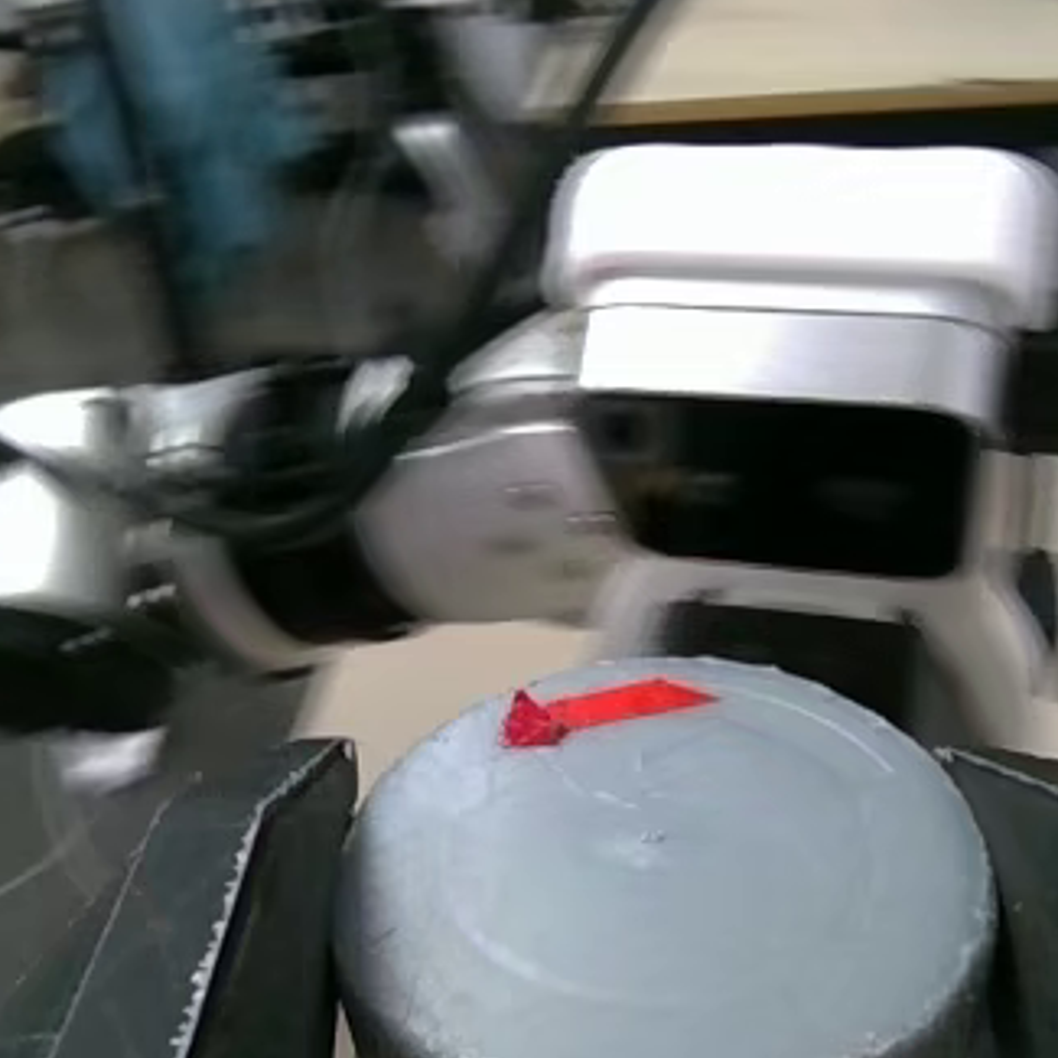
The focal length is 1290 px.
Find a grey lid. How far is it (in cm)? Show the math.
Position in the image: (659, 893)
Opposite edges: (336, 937), (991, 937)
Span in the image = 991 − 336 = 655 px
True span ≈ 4.2 cm
Depth = focal length × true span / span in the image = 1290 × 4.2 / 655 = 8.3 cm
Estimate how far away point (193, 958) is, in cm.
6.6
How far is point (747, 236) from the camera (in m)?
0.132
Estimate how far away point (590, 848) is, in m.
0.090
